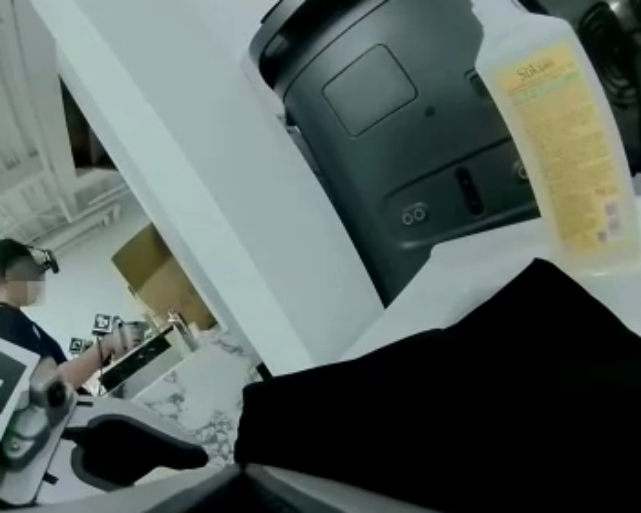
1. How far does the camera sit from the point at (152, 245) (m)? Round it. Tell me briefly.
The point at (152, 245) sits about 1.4 metres away.
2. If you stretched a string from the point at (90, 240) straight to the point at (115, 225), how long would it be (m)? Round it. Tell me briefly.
Best guess: 0.4 metres.
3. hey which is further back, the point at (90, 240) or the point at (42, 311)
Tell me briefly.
I think the point at (90, 240).
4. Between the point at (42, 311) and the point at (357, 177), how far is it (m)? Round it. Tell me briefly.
3.9 metres or so.
